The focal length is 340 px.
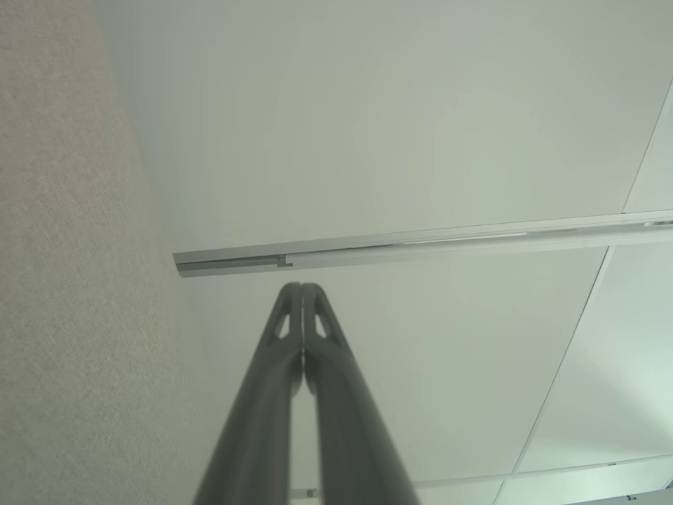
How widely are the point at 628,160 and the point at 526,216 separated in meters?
0.223

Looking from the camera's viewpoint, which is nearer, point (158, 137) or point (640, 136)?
point (158, 137)

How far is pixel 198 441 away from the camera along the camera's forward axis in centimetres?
39.8

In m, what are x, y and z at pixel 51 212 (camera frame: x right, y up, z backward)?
(-0.179, 0.025, -0.199)

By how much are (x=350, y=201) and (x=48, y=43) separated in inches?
21.67

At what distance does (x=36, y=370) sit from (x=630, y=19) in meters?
0.921

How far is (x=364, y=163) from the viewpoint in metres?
0.681

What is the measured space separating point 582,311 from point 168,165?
1057 millimetres

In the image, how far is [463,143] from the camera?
0.687m

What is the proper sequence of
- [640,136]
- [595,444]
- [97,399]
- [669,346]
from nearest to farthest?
[97,399]
[640,136]
[669,346]
[595,444]

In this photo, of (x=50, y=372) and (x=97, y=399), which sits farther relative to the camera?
(x=97, y=399)

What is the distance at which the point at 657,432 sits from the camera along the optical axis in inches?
50.75

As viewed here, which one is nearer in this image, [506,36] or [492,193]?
[506,36]

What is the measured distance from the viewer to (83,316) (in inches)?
8.49

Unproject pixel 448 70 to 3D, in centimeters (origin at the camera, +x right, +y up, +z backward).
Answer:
(19.4, 31.6, -61.9)

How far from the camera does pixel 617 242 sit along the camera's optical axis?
0.825 meters

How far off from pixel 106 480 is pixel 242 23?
611 mm

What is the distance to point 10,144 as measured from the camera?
6.81 inches

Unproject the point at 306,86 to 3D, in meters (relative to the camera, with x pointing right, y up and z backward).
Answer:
(-0.051, 0.286, -0.598)

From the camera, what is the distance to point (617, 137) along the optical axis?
0.715m

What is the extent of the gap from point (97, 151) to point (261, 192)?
0.414m

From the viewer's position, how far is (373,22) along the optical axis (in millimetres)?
566

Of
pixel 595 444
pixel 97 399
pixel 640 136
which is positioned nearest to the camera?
pixel 97 399
